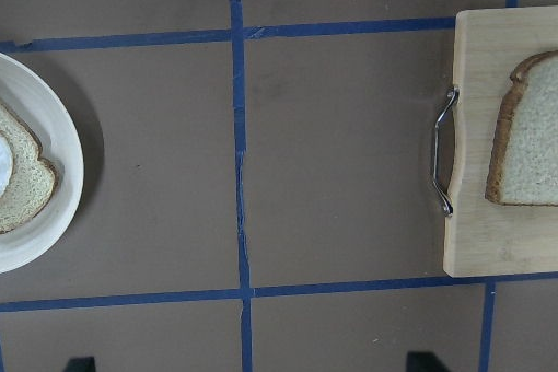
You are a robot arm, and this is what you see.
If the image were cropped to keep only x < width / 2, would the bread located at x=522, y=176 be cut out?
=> yes
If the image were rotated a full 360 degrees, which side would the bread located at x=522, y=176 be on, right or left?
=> right
